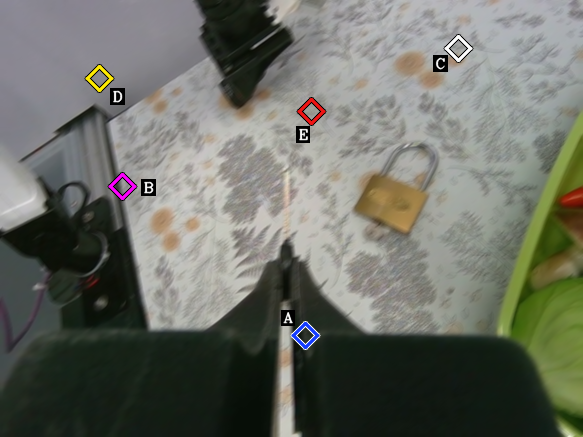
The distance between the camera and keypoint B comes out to 57 cm.
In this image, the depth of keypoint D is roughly 62 cm.
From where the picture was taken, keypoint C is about 45 cm away.
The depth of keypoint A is 7 cm.
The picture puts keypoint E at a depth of 49 cm.
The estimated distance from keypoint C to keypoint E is 20 cm.
